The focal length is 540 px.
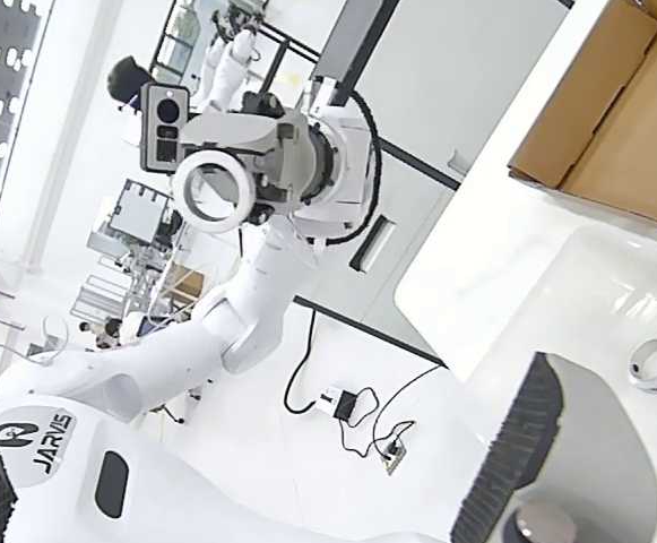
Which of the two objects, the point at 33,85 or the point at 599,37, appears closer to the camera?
the point at 599,37

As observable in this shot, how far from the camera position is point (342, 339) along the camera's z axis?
289.6 centimetres

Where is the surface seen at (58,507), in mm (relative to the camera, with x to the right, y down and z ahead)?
(-176, 149, 309)

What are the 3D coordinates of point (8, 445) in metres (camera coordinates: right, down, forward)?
(-0.220, 0.115, 0.330)

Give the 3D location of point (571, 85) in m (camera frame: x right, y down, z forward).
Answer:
(0.267, -0.204, 0.681)

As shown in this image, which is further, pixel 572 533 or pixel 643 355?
pixel 643 355

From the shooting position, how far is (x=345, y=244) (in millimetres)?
1148

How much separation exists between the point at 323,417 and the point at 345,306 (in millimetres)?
1576

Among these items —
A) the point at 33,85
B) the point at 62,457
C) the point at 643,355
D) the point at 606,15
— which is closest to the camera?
the point at 62,457

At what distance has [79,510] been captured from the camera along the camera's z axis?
31.7 cm

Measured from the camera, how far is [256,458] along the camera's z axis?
3124mm

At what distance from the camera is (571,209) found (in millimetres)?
672

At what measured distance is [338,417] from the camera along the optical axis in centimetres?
250.2

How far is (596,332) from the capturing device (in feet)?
1.81

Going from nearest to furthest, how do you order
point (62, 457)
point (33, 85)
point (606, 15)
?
point (62, 457)
point (606, 15)
point (33, 85)

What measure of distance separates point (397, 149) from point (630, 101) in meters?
0.49

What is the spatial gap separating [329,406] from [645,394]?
7.473 feet

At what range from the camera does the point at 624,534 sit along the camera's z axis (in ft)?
0.27

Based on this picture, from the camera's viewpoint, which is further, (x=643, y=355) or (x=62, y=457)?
(x=643, y=355)

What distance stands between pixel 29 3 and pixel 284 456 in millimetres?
5397

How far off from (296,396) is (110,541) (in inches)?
110.12

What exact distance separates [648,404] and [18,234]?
6688 mm

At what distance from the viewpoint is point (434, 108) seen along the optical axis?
1106 mm
